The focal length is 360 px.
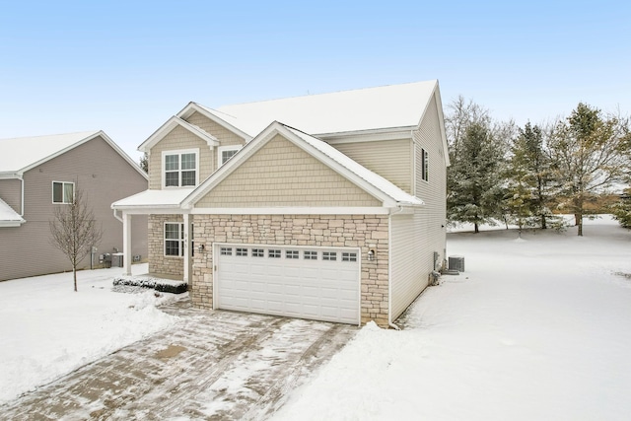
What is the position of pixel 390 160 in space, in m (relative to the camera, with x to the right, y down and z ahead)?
(2.57, -1.71, 12.44)

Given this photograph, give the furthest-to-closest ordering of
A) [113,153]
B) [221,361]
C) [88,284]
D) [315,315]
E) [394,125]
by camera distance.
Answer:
[113,153] > [88,284] > [394,125] > [315,315] > [221,361]

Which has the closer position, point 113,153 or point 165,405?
point 165,405

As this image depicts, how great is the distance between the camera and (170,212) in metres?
14.1

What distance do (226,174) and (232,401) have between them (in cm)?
692

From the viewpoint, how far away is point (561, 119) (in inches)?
1332

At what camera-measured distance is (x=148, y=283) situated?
14.1 m

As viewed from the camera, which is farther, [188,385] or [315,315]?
[315,315]

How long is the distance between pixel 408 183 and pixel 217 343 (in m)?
7.65

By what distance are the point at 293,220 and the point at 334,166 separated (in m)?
1.96

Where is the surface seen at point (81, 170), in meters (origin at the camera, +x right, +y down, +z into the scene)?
(-13.12, -2.27, 20.45)

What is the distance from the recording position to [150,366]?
728 centimetres

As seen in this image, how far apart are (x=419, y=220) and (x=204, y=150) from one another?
9.02 metres

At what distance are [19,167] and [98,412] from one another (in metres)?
17.2

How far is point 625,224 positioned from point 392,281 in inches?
1063

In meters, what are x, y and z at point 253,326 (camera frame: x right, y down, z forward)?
(-1.63, 3.09, 9.68)

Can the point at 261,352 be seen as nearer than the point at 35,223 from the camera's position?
Yes

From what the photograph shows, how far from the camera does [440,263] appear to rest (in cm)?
1811

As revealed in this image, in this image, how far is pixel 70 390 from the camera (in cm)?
632

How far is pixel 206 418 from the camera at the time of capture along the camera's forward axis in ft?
17.7

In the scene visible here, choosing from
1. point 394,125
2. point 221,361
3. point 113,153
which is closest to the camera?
point 221,361

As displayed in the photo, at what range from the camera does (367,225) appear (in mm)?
9555

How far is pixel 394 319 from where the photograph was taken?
10133 millimetres
